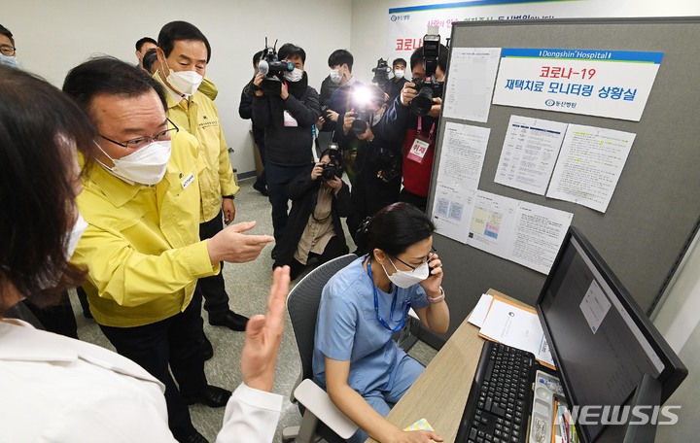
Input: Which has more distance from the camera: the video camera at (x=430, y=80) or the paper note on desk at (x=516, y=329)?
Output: The video camera.
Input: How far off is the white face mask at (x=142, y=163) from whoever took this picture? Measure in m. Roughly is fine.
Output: ~0.84 metres.
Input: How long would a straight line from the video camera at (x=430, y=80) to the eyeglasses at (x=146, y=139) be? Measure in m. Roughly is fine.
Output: ~0.93 metres.
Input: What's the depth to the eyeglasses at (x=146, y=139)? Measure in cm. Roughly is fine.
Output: ~85 centimetres.
